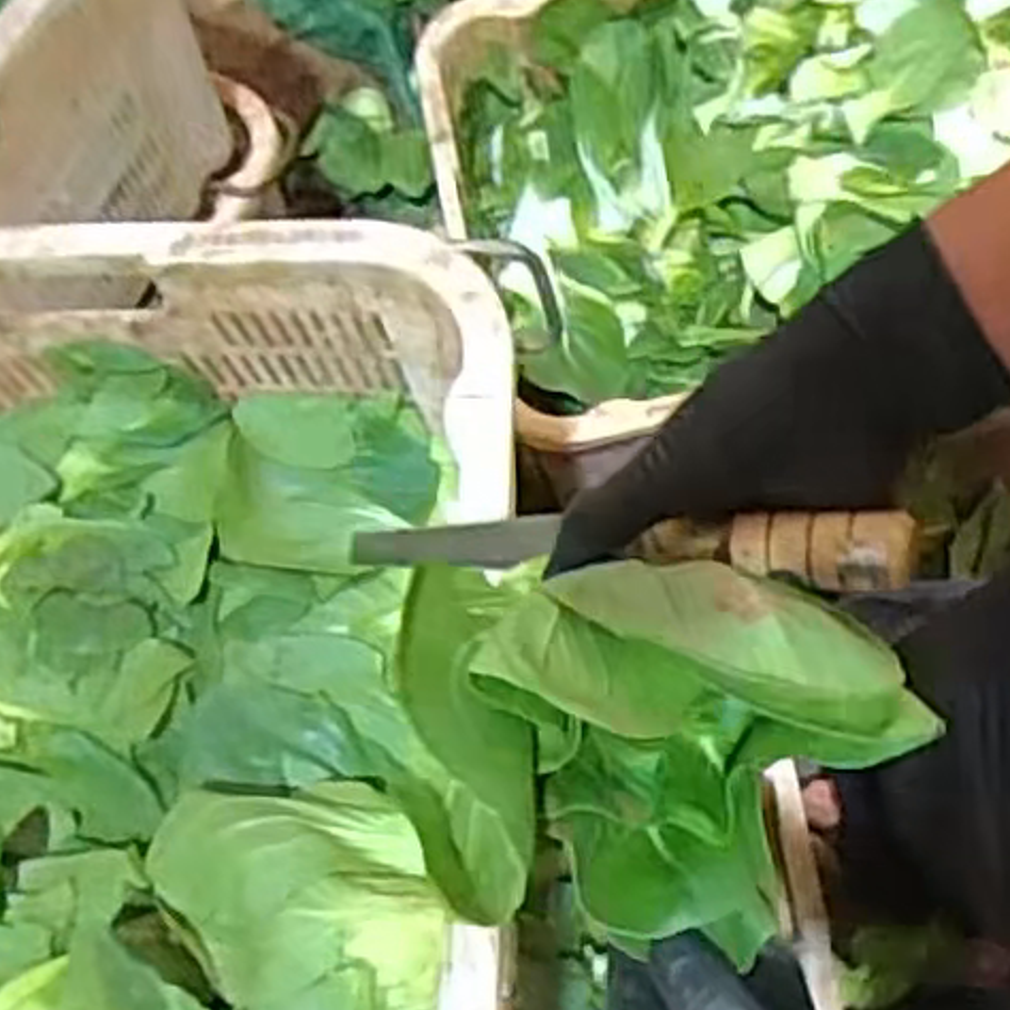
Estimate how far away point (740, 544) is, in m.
0.44
